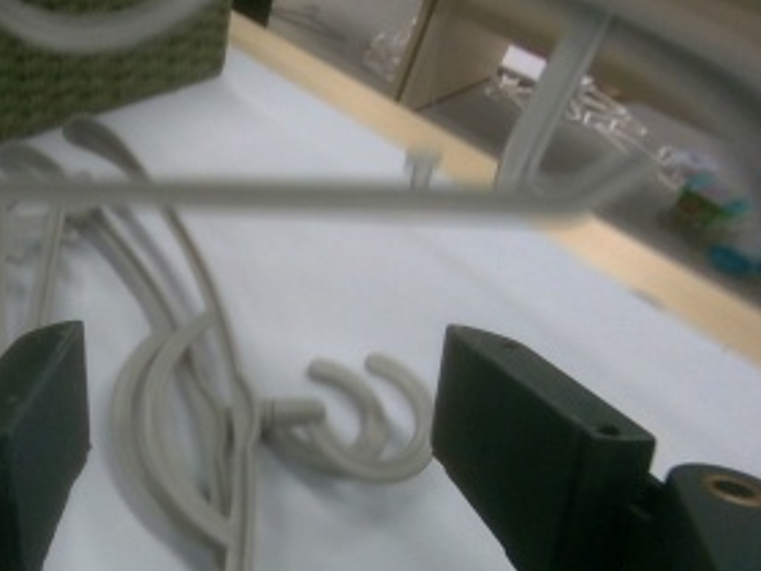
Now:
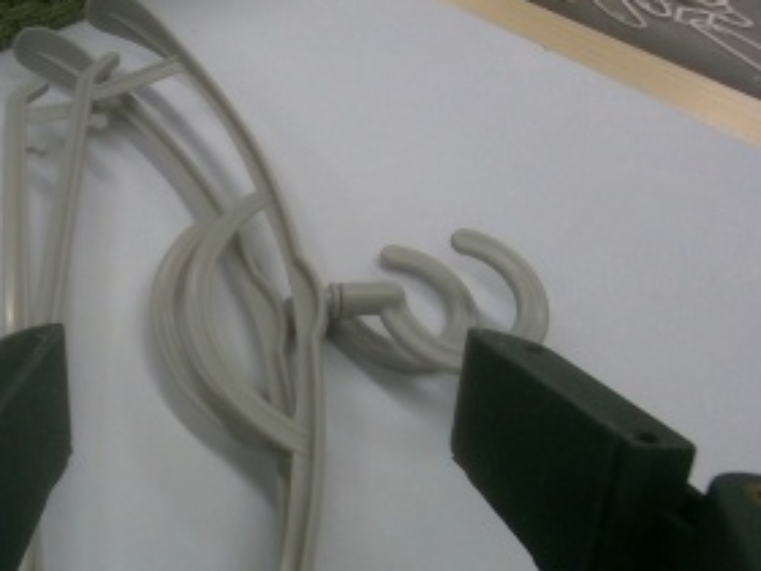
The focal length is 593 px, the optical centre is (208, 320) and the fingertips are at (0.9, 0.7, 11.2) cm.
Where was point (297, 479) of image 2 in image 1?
[230, 569]
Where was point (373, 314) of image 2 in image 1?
[300, 425]
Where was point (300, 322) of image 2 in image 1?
[238, 429]
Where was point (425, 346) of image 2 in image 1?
[339, 456]
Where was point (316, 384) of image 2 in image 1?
[249, 486]
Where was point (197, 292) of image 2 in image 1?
[152, 400]
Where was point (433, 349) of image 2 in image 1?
[344, 459]
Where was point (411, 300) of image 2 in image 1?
[332, 411]
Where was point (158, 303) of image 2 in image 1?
[119, 404]
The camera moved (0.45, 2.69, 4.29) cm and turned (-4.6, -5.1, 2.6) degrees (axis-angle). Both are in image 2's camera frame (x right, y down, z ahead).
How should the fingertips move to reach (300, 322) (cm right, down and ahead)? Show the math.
Match in image 1: (238, 429)
Lens distortion: small
Corrected for the turn = (238, 429) rotated by (4.6, 5.1, -2.6) degrees = (295, 378)
Shift in y = 378 − 322 = 56 px
Pixels from centre = 378 − 320 = 58 px
Depth = (focal length × move down − pixels from centre × move ahead) / shift = (593 × 2.69 − 58 × 4.29) / 56 = (1595.17 − 248.82) / 56 = 1346.35 / 56 = 24.0 cm
Right of the camera = (x − centre x) × depth / focal length = (300 − 208) × 24.0 / 593 = 3.7 cm
Down from the camera = (y − centre y) × depth / focal length = (322 − 320) × 24.0 / 593 = 0.1 cm
Offset = (right, down, depth) − fingertips = (3.7, 0.1, 24.0) − (0.9, 0.7, 11.2) = (2.8, -0.6, 12.8) cm
If I closed now, would that point be between the fingertips? no
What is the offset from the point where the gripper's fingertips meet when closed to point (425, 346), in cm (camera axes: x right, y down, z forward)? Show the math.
Match in image 1: (339, 456)
Lens distortion: small
Corrected for the turn = (339, 456) rotated by (4.6, 5.1, -2.6) degrees = (398, 402)
Shift in y = 402 − 346 = 56 px
Pixels from centre = 402 − 320 = 82 px
Depth = (focal length × move down − pixels from centre × move ahead) / shift = (593 × 2.69 − 82 × 4.29) / 56 = (1595.17 − 351.78) / 56 = 1243.39 / 56 = 22.2 cm
Right of the camera = (x − centre x) × depth / focal length = (425 − 208) × 22.2 / 593 = 8.1 cm
Down from the camera = (y − centre y) × depth / focal length = (346 − 320) × 22.2 / 593 = 1.0 cm
Offset = (right, down, depth) − fingertips = (8.1, 1.0, 22.2) − (0.9, 0.7, 11.2) = (7.2, 0.3, 11.0) cm
If I closed now, would that point be between the fingertips? no
